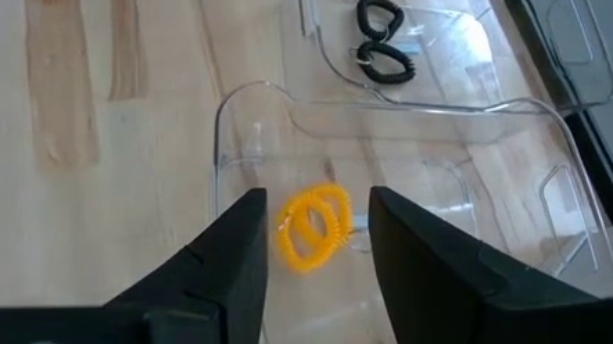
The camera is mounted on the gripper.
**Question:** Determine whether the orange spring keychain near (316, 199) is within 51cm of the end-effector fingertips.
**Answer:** Yes.

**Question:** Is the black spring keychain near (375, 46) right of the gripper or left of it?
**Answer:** Right.

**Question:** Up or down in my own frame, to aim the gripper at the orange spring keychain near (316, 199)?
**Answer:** Down.

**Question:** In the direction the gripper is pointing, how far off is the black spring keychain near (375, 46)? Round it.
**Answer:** 33cm.

